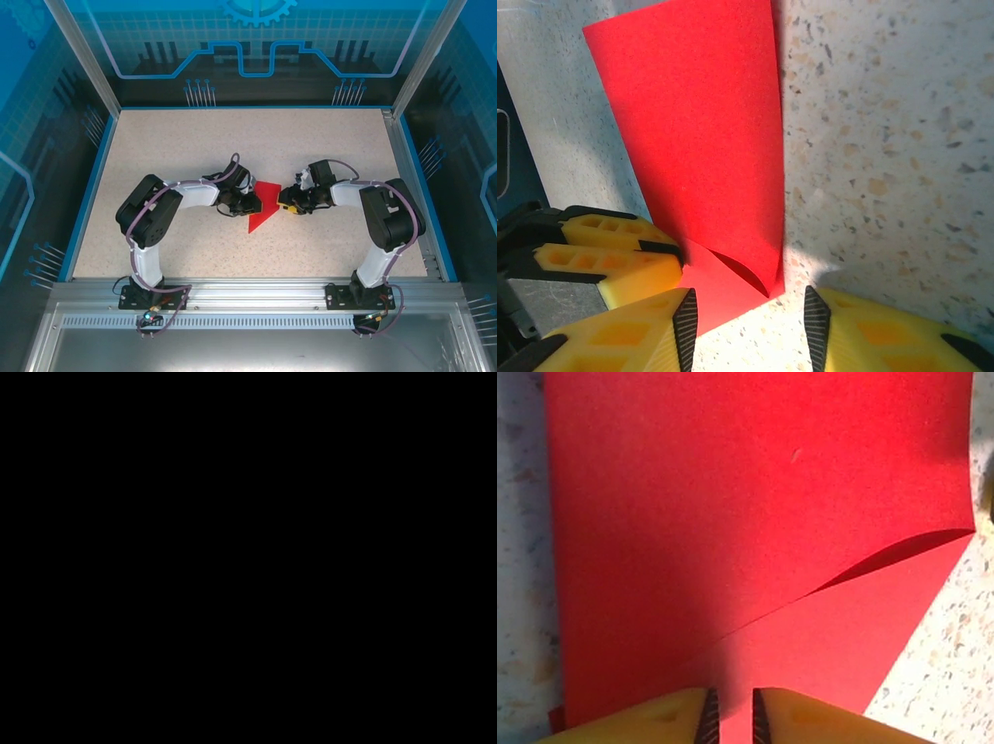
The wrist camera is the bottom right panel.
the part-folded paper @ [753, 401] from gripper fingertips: 5.4 centimeters.
